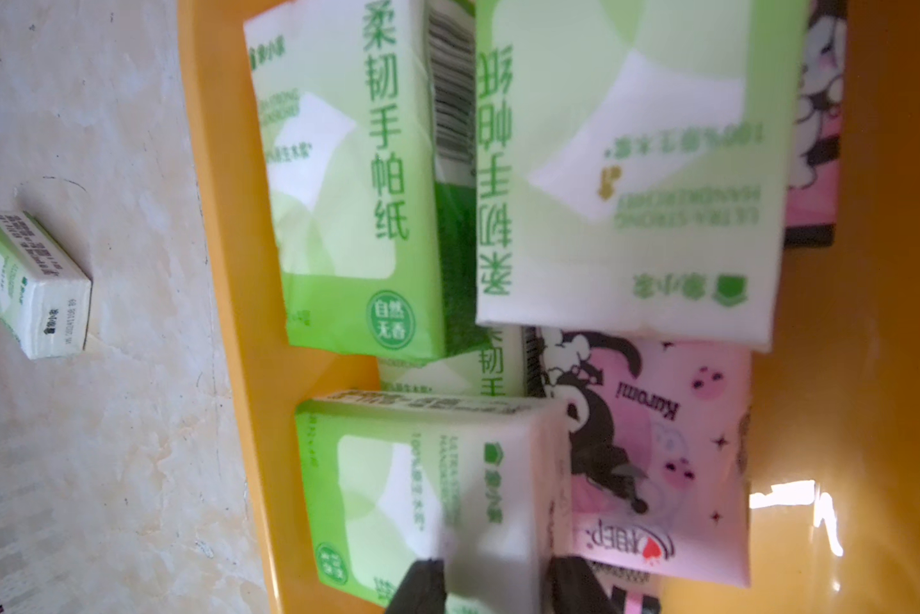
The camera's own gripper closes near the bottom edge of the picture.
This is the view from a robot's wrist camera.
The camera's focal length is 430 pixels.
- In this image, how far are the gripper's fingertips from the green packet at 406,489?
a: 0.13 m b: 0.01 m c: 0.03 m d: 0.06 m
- c
